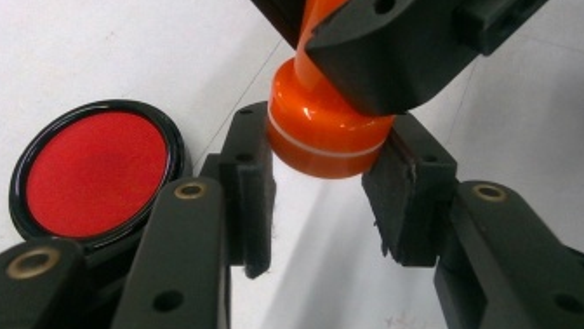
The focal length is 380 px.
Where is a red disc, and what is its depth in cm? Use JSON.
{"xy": [94, 176], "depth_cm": 14.6}
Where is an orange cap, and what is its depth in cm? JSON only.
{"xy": [325, 138], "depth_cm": 7.0}
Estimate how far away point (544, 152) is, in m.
0.154
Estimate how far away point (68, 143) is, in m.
0.154
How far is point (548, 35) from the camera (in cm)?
18.5
